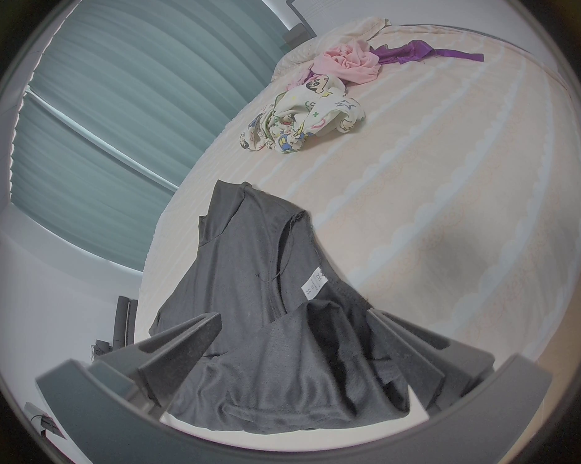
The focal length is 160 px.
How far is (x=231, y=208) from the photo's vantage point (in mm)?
289

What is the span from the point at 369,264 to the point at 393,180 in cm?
9.2

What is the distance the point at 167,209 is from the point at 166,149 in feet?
2.107

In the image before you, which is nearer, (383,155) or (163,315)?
(383,155)

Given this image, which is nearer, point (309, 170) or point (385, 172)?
point (385, 172)

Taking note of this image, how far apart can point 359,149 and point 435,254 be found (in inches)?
6.17

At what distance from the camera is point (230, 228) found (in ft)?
0.915

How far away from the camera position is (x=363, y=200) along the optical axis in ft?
0.522

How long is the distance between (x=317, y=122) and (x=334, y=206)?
120 millimetres

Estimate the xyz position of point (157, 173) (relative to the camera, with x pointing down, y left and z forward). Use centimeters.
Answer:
(-58.2, 130.6, 124.2)

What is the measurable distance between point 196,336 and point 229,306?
15.9 cm

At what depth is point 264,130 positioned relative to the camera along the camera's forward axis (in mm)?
310

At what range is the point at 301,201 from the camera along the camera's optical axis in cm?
21.2

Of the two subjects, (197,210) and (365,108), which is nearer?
(365,108)

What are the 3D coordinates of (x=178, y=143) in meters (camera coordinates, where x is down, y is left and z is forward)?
(-0.810, 1.015, 1.162)

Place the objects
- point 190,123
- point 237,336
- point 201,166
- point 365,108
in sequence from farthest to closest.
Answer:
1. point 190,123
2. point 201,166
3. point 365,108
4. point 237,336

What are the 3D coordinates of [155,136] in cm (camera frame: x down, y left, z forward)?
(-85.3, 119.5, 101.8)

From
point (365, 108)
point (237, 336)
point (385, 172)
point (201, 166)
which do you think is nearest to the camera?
point (385, 172)

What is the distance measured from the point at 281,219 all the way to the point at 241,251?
0.087 meters

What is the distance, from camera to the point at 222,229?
0.968ft

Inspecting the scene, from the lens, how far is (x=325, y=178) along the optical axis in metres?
0.202

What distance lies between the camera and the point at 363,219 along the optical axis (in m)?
0.152

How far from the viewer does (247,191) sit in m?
0.270
